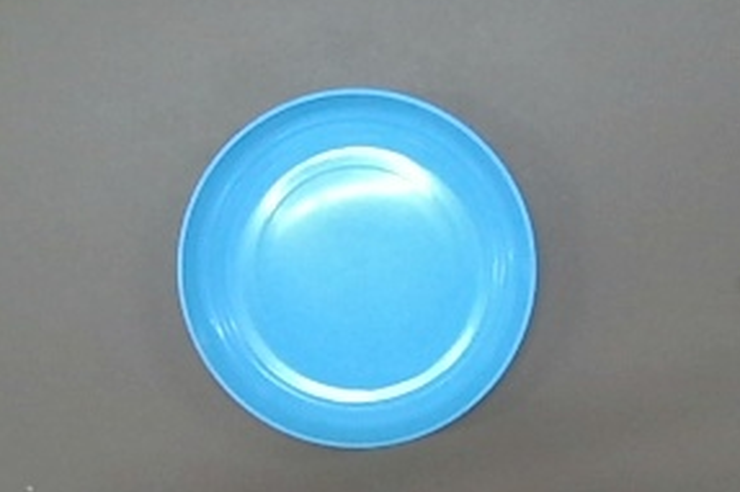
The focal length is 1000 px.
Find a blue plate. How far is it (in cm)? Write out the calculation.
Location: (354, 238)
Endpoints: (231, 142), (483, 393)
Size in pixels = √((483 − 231)² + (393 − 142)²) = 356 px
Real size ≈ 19.8 cm
Depth = focal length × real size / size in pixels = 1000 × 19.8 / 356 = 55.6 cm
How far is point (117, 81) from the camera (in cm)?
56.6
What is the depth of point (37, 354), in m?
0.583
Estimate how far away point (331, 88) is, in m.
0.566
